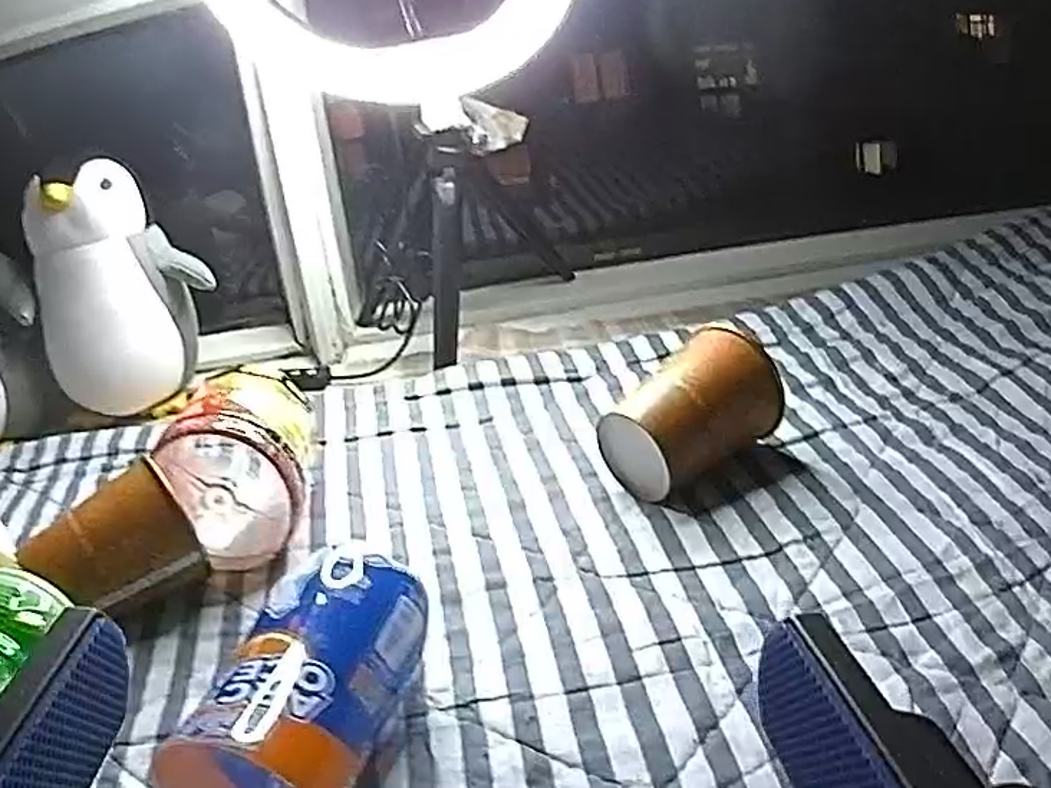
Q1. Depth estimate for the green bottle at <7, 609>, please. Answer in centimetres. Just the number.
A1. 34.8

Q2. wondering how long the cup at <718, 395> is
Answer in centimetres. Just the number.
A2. 10.6

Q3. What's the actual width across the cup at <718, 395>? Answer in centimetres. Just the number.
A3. 5.8

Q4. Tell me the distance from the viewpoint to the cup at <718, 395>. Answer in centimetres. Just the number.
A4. 44.5

